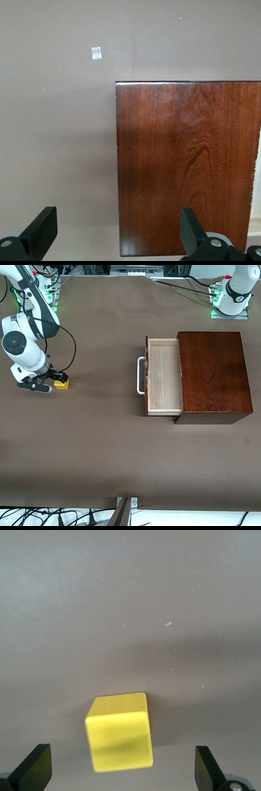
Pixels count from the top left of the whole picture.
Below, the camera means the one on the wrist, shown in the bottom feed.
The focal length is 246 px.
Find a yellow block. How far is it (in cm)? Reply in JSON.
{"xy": [120, 731], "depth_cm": 18.7}
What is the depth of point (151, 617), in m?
0.223
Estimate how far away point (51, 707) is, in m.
0.239
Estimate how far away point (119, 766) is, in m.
0.191
